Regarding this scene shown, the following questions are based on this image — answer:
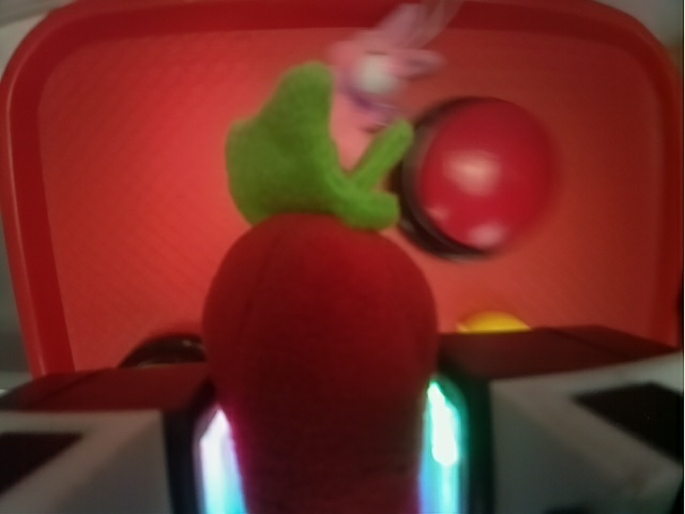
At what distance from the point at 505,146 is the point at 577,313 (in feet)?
0.407

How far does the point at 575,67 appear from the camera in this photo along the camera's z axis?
0.610 ft

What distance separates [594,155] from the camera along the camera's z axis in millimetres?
196

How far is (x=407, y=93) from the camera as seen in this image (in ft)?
0.586

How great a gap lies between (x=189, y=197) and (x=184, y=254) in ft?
0.100

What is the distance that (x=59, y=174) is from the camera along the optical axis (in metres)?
0.178

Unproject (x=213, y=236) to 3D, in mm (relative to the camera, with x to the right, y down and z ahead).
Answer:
(-60, -14, 189)

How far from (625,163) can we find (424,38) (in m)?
0.145

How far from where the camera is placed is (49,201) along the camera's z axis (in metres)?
0.180

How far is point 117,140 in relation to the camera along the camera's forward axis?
177 mm

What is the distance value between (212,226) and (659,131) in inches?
10.90

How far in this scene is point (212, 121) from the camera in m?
0.179

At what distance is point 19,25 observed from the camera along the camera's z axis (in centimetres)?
15.6

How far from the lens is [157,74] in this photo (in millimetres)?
173

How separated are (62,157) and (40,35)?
0.207 ft

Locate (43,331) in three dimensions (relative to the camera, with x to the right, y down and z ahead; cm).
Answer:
(-15.7, 3.9, 18.6)

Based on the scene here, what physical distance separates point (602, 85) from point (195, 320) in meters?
0.271

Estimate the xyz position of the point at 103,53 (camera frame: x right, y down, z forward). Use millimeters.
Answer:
(-114, -107, 169)
